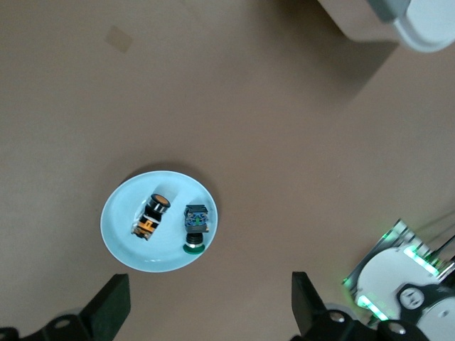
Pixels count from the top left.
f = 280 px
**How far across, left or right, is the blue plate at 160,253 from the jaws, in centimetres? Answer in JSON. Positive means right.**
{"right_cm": -11.2}

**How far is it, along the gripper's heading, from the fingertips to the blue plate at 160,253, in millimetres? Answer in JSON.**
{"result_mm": 309}

